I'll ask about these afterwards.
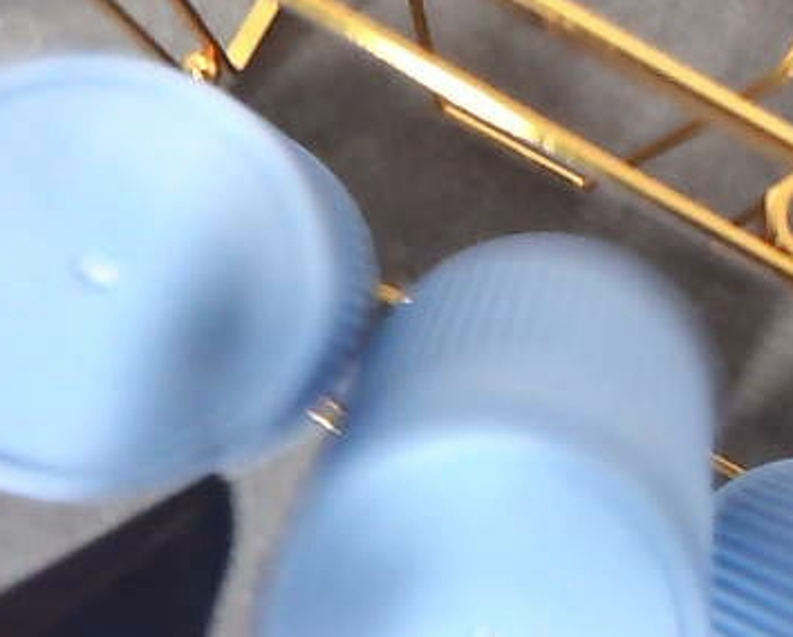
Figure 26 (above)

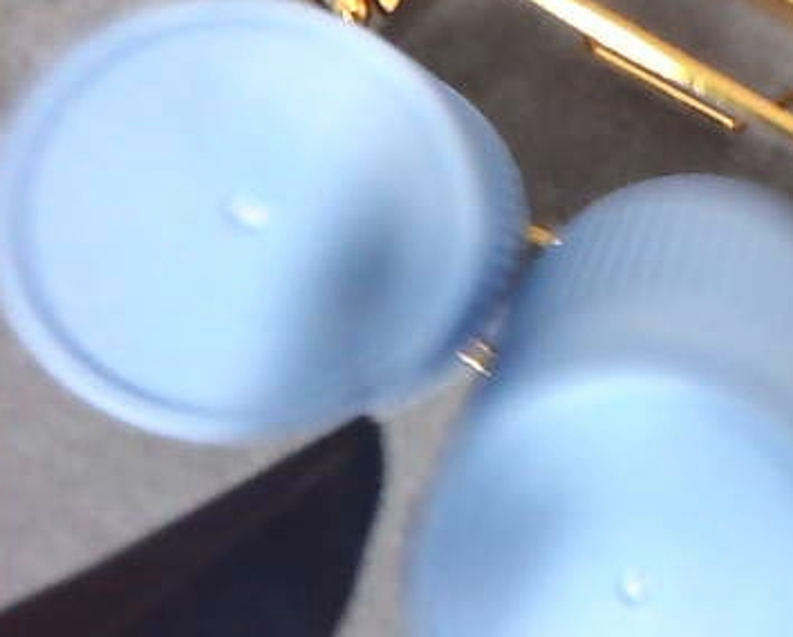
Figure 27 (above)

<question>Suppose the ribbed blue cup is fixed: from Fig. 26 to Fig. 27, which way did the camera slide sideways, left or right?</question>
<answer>Left.</answer>
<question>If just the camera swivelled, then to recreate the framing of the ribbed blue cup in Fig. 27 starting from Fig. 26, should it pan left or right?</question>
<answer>Left.</answer>
